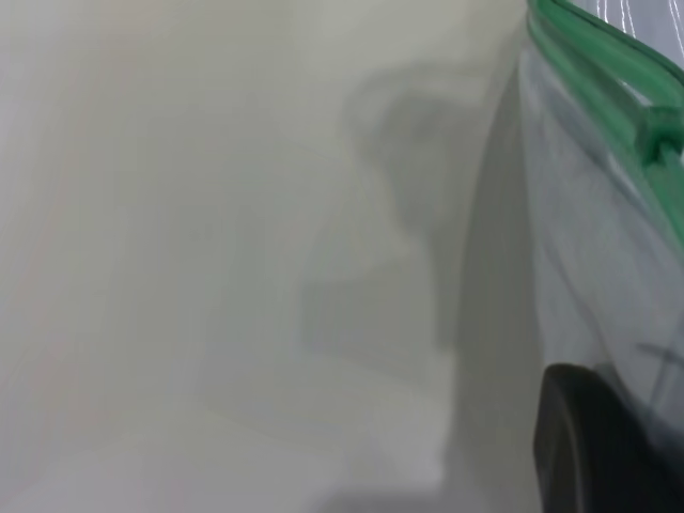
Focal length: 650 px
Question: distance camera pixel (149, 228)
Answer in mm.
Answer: about 239 mm

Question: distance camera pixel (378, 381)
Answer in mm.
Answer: about 210 mm

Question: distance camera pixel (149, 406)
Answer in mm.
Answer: about 213 mm

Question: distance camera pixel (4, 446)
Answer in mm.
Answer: about 212 mm

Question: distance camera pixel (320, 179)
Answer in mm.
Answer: about 239 mm

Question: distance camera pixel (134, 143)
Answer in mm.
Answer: about 253 mm

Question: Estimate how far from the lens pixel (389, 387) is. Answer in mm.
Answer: about 209 mm

